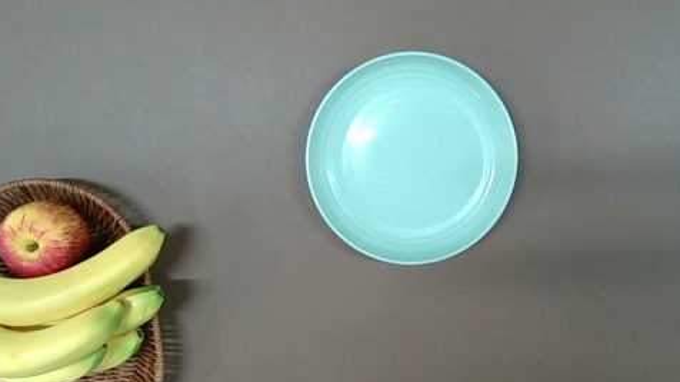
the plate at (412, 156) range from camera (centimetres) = 54
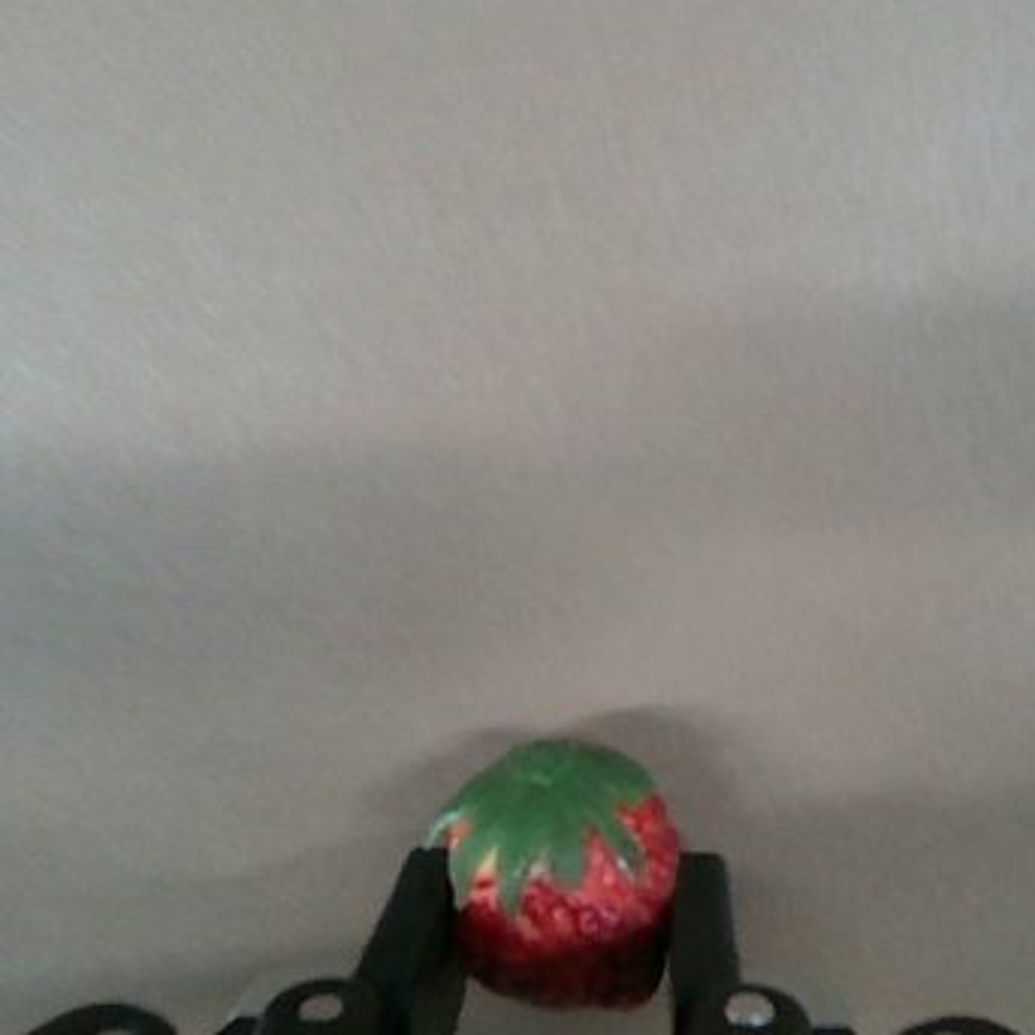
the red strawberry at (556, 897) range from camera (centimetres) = 14
